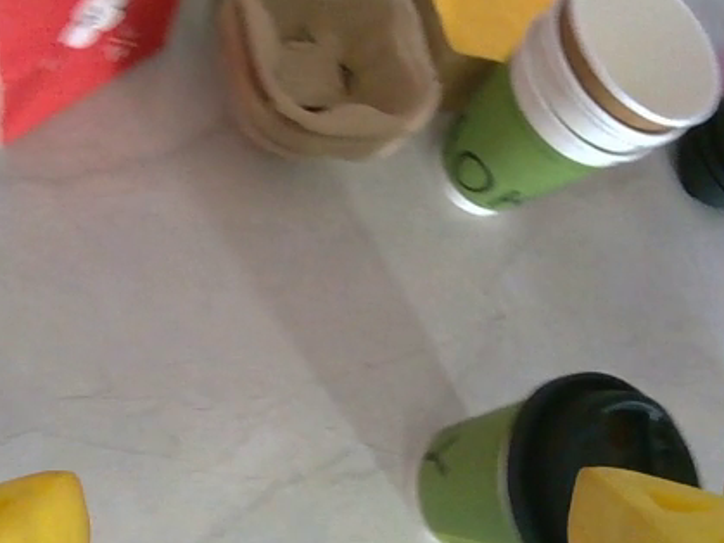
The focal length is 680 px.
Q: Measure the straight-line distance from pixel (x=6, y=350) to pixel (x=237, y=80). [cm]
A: 16.1 centimeters
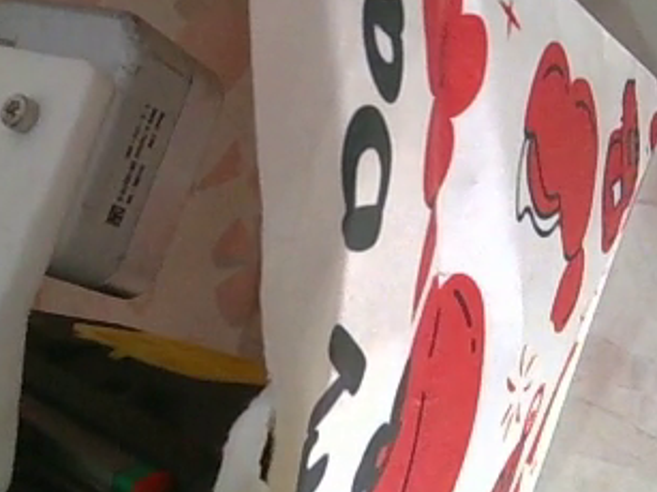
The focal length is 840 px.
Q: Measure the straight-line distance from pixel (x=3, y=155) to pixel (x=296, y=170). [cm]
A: 5.4 centimeters
